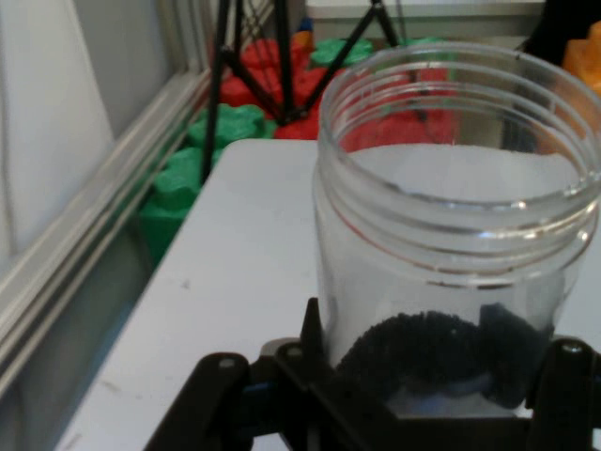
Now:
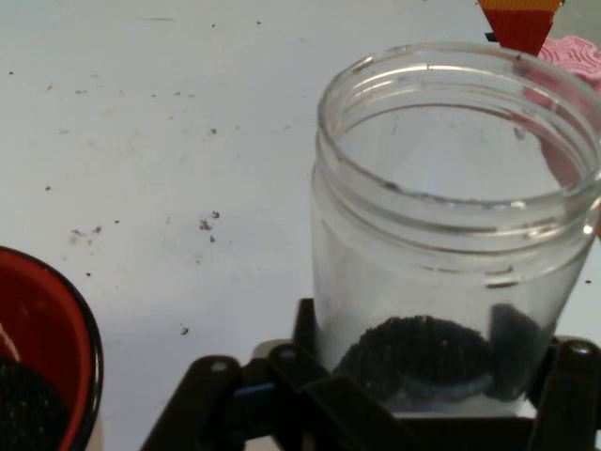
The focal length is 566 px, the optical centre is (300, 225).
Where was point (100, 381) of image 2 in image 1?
out of view
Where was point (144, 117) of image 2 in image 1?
hidden
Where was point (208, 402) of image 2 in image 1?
on the gripper
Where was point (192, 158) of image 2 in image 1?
hidden
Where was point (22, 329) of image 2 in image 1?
out of view
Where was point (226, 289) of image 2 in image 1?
out of view
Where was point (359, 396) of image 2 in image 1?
on the gripper
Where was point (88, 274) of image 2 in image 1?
out of view
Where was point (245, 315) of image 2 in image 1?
out of view
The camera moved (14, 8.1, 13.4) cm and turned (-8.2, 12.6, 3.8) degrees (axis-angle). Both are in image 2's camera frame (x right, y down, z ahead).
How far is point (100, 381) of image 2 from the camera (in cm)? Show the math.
Same point in image 1: out of view, so can't triangulate
Depth by eye ≈ 21.0 cm
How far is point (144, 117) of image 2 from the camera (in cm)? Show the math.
Same point in image 1: hidden, so can't triangulate
Depth by eye ≈ 41.6 cm
